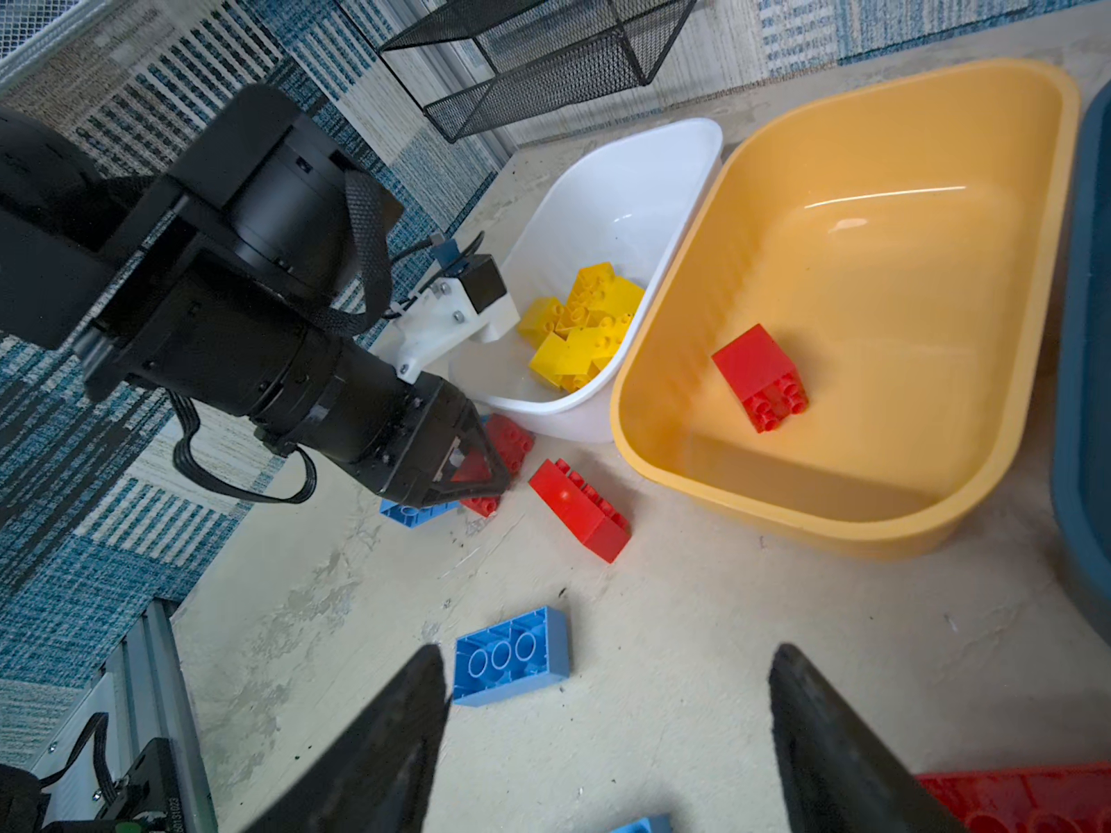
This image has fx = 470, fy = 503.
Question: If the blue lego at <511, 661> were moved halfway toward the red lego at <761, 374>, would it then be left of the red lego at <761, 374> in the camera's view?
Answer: yes

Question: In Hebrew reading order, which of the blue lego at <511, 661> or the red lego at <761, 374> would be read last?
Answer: the blue lego

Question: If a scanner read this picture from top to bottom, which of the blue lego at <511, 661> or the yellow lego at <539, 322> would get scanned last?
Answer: the blue lego

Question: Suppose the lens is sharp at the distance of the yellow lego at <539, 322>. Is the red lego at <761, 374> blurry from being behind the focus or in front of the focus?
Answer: in front of the focus

